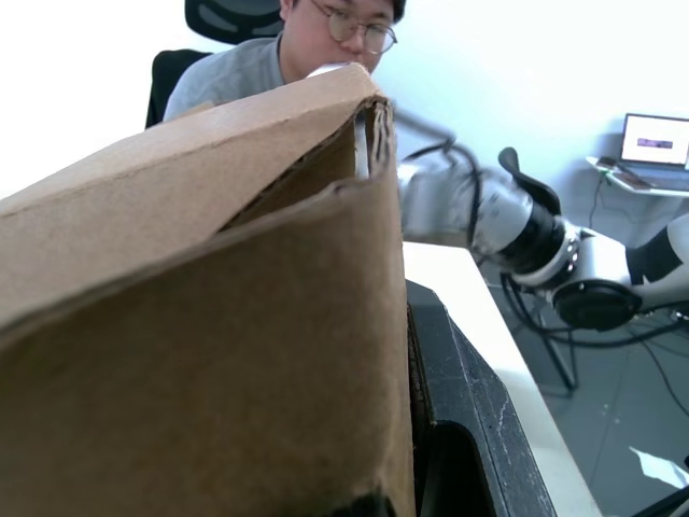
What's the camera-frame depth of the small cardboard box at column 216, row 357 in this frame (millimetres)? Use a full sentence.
Looking through the camera, the small cardboard box at column 216, row 357 is about 51 mm away.
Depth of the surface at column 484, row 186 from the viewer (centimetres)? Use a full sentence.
The surface at column 484, row 186 sits 33.3 cm from the camera.
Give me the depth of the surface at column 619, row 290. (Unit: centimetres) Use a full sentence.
The depth of the surface at column 619, row 290 is 35.2 cm.
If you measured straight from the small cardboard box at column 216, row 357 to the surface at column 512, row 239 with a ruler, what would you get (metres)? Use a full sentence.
Measured point to point, the small cardboard box at column 216, row 357 and the surface at column 512, row 239 are 0.334 m apart.
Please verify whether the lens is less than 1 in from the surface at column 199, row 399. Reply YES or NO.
NO
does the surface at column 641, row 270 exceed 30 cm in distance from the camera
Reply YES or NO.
YES
